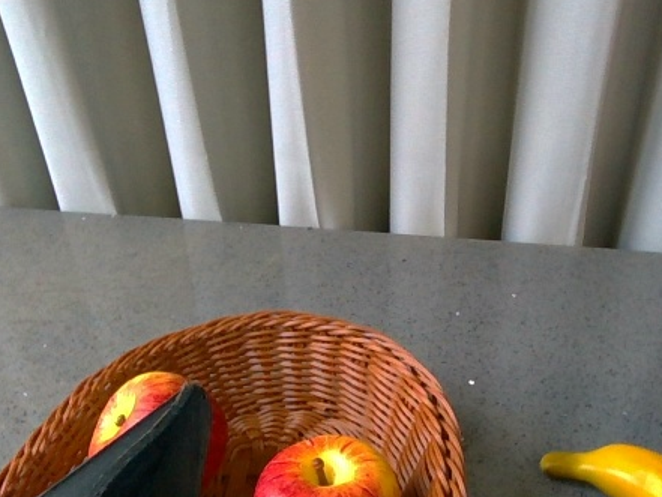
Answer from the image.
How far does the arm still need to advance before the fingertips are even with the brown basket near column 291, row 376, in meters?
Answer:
around 0.260 m
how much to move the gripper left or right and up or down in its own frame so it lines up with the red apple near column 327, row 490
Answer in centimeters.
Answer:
left by 3.9 cm, then down by 15.9 cm
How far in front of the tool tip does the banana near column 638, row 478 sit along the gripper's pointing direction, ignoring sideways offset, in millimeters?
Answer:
around 177 mm
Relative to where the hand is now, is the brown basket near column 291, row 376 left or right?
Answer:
left
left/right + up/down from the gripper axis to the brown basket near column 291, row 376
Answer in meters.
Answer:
left by 0.080 m, then down by 0.206 m
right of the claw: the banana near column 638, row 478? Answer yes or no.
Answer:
yes
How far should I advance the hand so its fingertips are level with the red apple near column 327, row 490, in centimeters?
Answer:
around 11.8 cm
